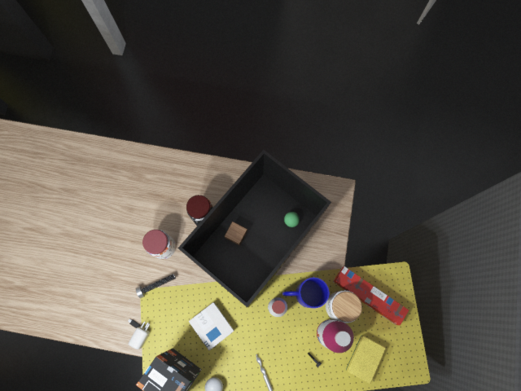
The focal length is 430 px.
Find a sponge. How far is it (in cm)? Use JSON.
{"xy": [365, 359], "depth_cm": 102.9}
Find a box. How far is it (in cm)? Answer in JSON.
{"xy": [371, 296], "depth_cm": 105.7}
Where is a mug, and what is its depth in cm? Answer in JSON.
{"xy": [311, 293], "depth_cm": 109.0}
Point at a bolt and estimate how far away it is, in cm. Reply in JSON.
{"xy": [153, 286], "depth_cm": 107.6}
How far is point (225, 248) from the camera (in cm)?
111.9
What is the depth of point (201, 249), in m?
1.118
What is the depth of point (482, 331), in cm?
99.2
